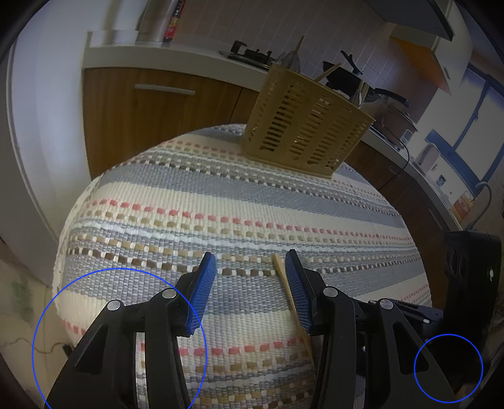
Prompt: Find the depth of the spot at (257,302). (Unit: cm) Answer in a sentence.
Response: Measured from the camera, the spot at (257,302) is 15 cm away.

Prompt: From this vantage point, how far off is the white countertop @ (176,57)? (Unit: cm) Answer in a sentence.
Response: Along the camera's viewing axis, the white countertop @ (176,57) is 28 cm out.

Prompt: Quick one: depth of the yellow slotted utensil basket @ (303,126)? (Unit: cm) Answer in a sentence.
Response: The camera is separated from the yellow slotted utensil basket @ (303,126) by 25 cm.

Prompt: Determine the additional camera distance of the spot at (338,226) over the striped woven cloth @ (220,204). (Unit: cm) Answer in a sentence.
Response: The camera's distance to the spot at (338,226) is greater than its distance to the striped woven cloth @ (220,204) by 6 cm.

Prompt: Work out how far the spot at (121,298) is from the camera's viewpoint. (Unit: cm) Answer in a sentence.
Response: The spot at (121,298) lies at roughly 11 cm from the camera.

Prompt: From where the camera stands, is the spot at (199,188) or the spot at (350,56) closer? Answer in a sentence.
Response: The nearer to the camera, of the spot at (199,188) and the spot at (350,56), is the spot at (199,188).

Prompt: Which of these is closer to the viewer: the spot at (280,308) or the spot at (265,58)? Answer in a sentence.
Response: For the spot at (280,308) versus the spot at (265,58), closer to the camera is the spot at (280,308).

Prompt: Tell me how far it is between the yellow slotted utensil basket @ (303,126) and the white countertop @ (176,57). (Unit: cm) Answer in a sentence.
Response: In the real scene, the yellow slotted utensil basket @ (303,126) and the white countertop @ (176,57) are separated by 29 cm, point to point.

